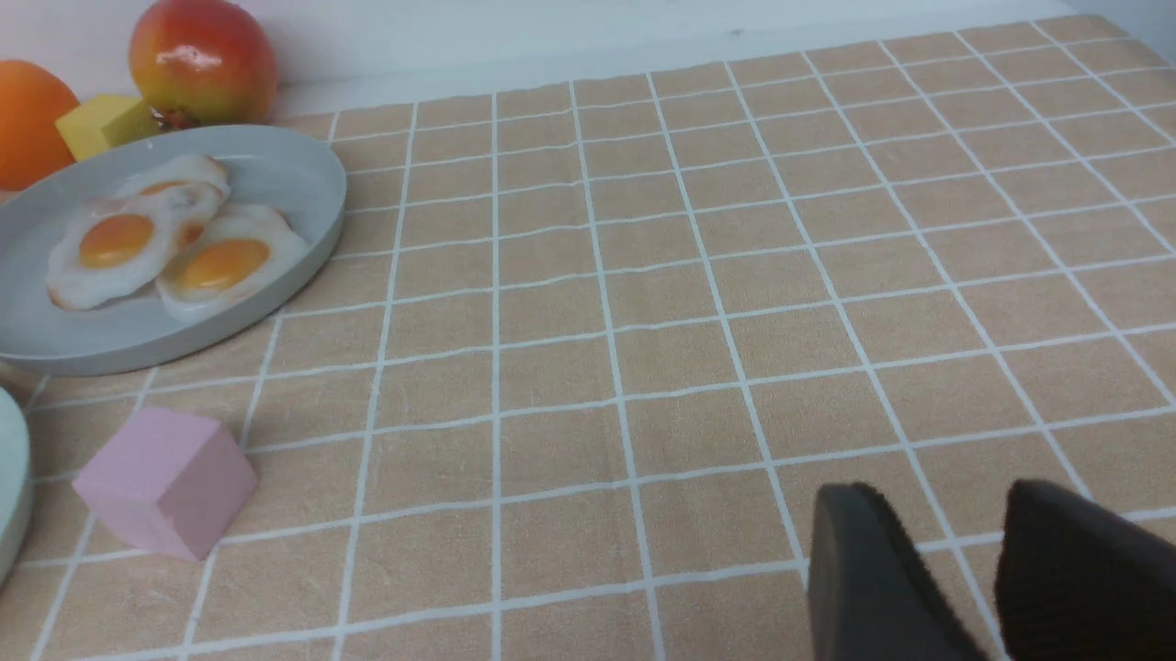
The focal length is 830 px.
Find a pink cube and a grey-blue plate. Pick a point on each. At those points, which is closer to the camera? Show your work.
Pink cube: pixel (164, 482), depth ≈ 26.3 cm
Grey-blue plate: pixel (284, 173), depth ≈ 45.1 cm
Comparison: 26.3 < 45.1
Closer to the camera: pink cube
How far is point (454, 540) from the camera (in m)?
0.28
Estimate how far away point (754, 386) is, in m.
0.32
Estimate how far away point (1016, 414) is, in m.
0.30
